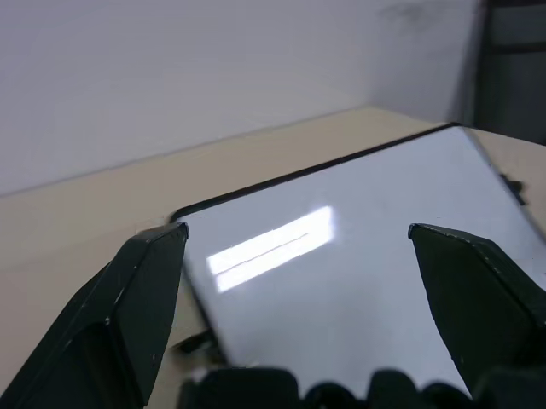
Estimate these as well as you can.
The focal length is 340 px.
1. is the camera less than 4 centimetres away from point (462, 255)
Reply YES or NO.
NO.
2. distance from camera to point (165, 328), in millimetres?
83 millimetres.
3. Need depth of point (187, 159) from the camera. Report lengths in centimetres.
51.8 centimetres.
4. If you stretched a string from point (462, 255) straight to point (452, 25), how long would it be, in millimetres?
952 millimetres.
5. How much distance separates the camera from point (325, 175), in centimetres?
23.6 centimetres.
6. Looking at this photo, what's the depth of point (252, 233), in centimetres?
19.9 centimetres.
